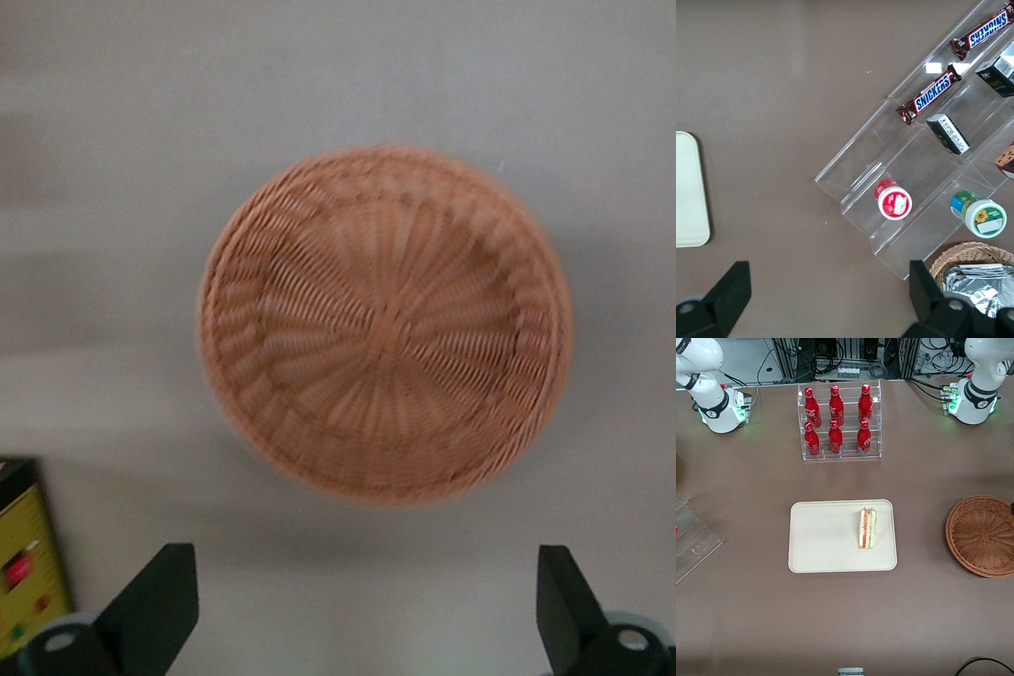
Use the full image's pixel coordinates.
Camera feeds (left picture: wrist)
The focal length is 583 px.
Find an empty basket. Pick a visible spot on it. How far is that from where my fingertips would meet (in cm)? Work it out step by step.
Where the fingertips would meet: pixel (371, 554), depth ≈ 16.3 cm
Empty basket: pixel (386, 322), depth ≈ 49.5 cm
Ahead = object depth − fingertip depth = 49.5 − 16.3 = 33.2 cm
Right of the fingertips ≈ -1.2 cm
Down from the fingertips ≈ -9.0 cm
Distance = √(ahead² + right² + down²) = √(33.2² + (-1.2)² + (-9.0)²) = 34.4 cm
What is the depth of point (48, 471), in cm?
57.2
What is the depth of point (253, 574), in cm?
60.6
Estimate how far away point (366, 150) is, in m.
0.406
